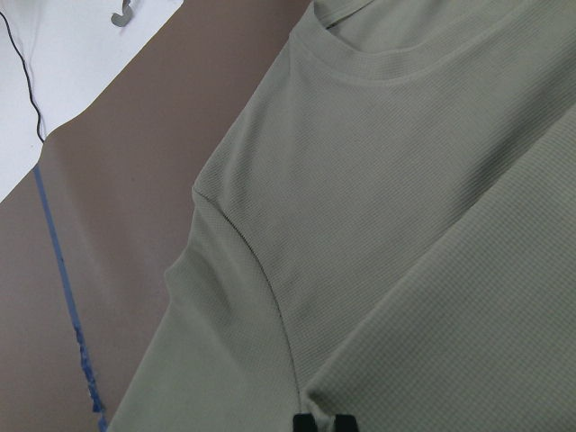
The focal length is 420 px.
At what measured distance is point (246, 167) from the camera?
0.323 metres

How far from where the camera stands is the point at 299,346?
275 millimetres

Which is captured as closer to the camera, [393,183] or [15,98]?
[393,183]

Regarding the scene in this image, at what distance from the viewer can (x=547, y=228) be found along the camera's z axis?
20.5 cm

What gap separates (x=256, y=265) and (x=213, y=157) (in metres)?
0.100

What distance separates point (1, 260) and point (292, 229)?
1.238ft

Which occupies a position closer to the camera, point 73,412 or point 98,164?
point 73,412

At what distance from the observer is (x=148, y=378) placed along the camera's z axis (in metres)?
0.334

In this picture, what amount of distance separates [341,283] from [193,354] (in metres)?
0.132

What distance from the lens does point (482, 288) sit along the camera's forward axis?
0.197 m

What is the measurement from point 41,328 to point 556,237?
1.457ft

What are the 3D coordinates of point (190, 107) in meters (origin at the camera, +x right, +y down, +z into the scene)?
(-0.086, -0.094, 0.364)

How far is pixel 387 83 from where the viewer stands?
0.907 feet

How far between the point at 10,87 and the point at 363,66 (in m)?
0.727

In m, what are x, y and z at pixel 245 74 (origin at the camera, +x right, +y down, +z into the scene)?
(-0.036, -0.115, 0.340)

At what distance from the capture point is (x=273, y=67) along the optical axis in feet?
1.070

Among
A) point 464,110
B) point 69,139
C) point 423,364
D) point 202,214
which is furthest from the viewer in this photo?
point 69,139

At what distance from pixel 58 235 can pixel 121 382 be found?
0.170 metres

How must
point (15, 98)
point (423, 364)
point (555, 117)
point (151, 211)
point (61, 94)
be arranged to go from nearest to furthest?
point (423, 364) → point (555, 117) → point (151, 211) → point (61, 94) → point (15, 98)

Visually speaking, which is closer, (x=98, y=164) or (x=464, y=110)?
(x=464, y=110)

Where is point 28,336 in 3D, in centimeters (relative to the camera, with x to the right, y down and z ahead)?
(-26.5, 12.4, 42.2)

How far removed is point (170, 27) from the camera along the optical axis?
395mm

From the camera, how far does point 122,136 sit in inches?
15.83
